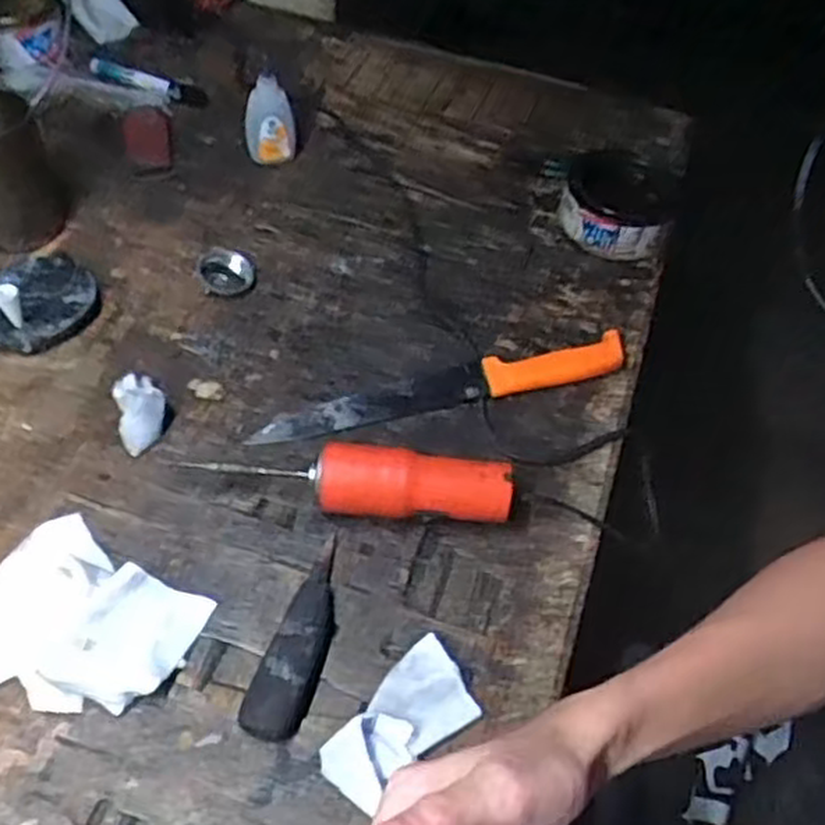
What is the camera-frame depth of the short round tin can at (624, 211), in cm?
76.4
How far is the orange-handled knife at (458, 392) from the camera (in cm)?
63.3
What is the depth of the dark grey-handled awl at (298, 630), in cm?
50.3
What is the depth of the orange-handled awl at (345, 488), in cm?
55.5
